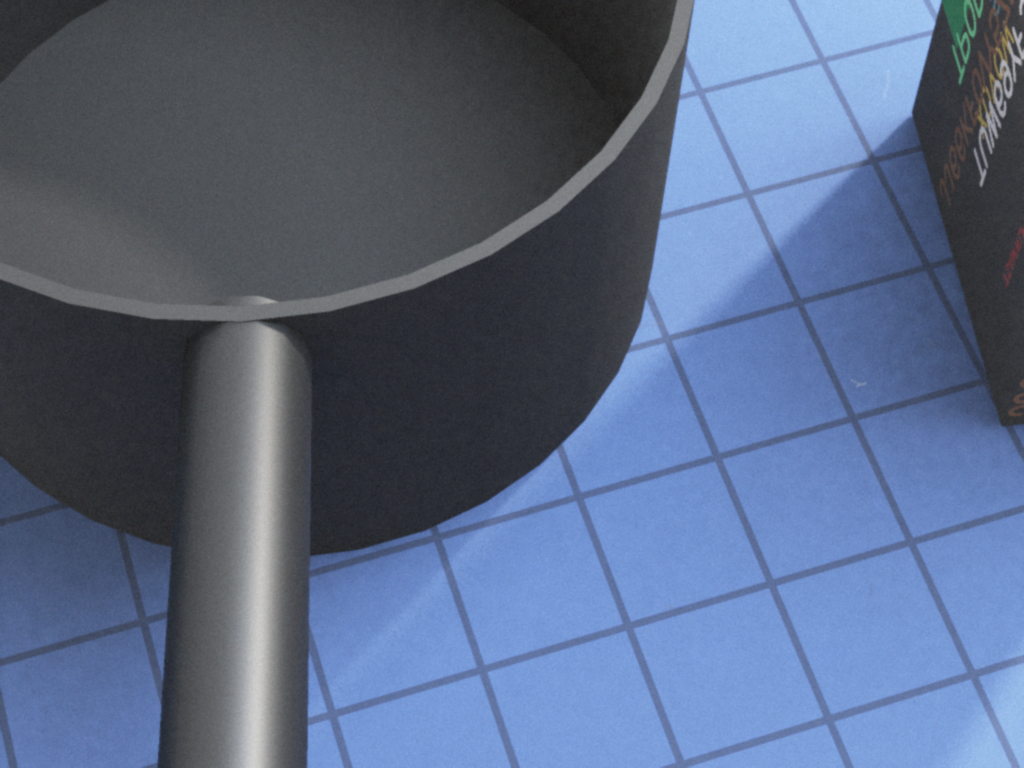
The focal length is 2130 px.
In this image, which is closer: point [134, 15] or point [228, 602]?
point [228, 602]
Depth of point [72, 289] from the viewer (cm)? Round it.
36 centimeters
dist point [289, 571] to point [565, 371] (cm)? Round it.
11 centimeters
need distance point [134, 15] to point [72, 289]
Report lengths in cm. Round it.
17 centimeters
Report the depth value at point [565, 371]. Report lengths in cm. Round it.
43 centimeters
